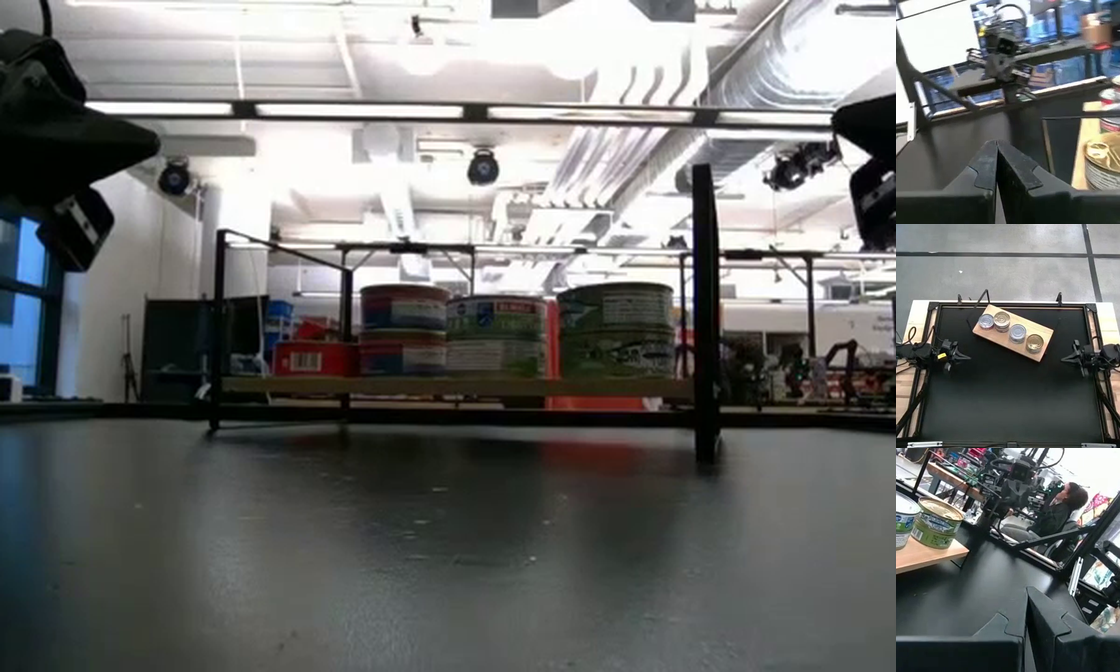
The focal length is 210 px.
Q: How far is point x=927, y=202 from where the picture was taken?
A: ~0.03 m
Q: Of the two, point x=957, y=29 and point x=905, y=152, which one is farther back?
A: point x=957, y=29
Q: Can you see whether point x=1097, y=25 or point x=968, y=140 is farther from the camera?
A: point x=1097, y=25
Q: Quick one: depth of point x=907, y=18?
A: ~3.22 m
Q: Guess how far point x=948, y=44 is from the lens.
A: ~3.34 m
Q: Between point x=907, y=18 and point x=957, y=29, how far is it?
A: ~0.89 m
